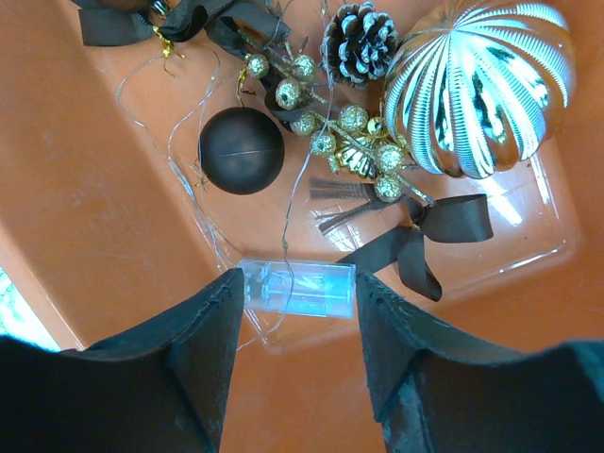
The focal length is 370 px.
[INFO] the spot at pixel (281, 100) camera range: 0.175 m
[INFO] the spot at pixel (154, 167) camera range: 0.246 m
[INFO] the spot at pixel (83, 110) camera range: 0.211 m
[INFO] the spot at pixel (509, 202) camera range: 0.215 m
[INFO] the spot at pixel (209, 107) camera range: 0.232 m
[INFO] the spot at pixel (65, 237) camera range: 0.179 m
